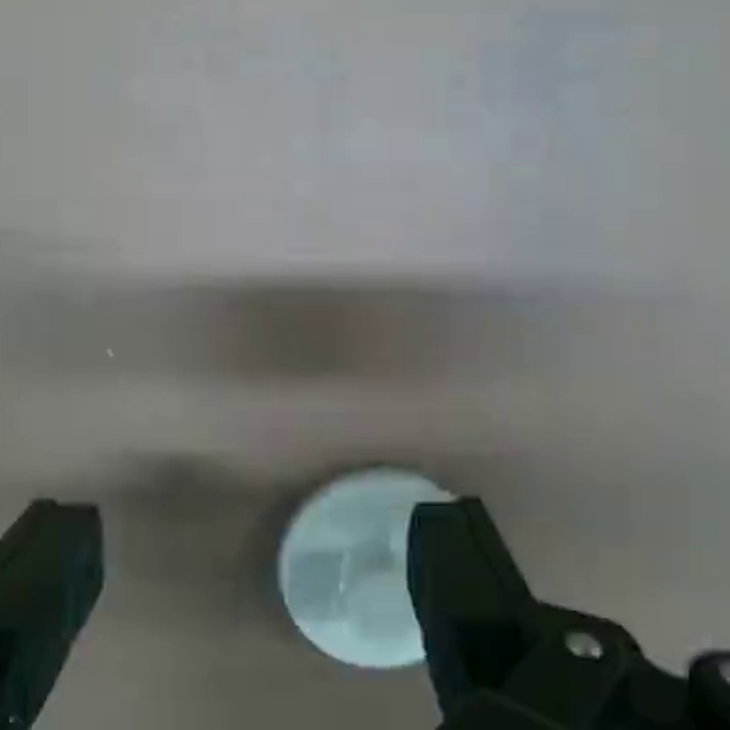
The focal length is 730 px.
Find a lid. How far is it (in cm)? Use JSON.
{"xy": [351, 568], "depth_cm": 22.0}
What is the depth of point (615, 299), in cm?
21.2
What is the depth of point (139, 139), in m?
0.214
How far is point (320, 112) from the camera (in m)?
0.211
